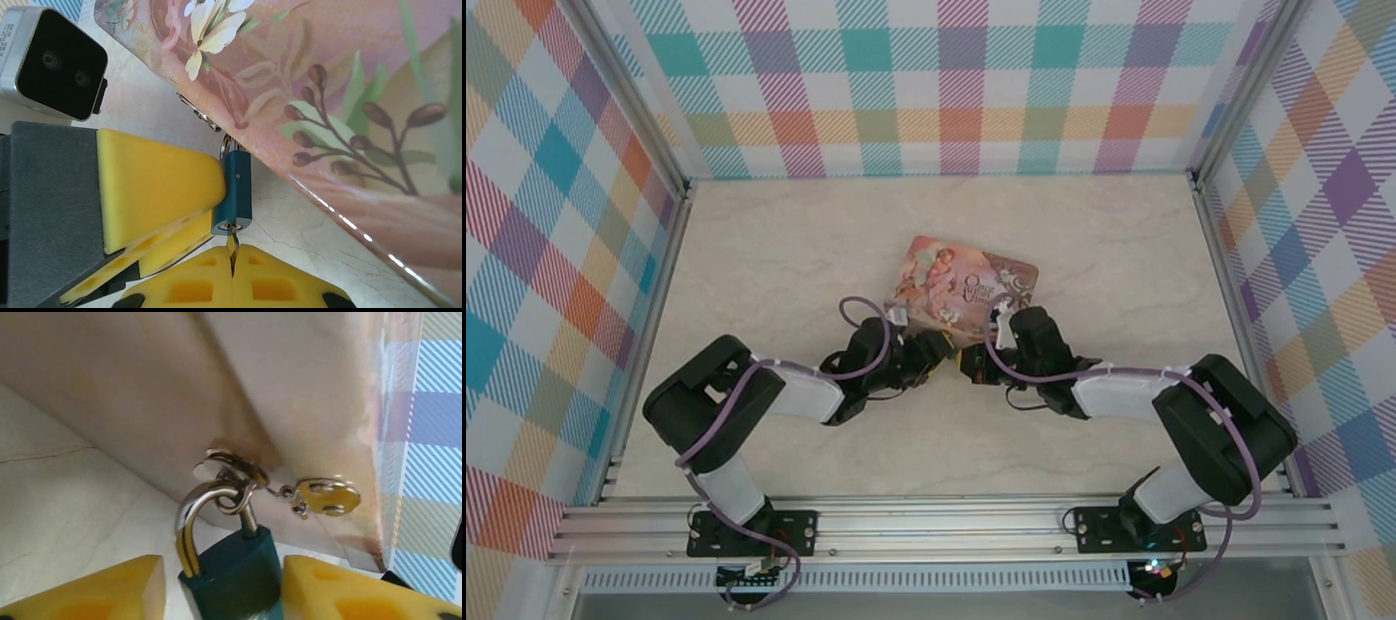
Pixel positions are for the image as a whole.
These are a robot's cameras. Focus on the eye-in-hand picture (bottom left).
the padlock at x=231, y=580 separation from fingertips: 0.004 meters
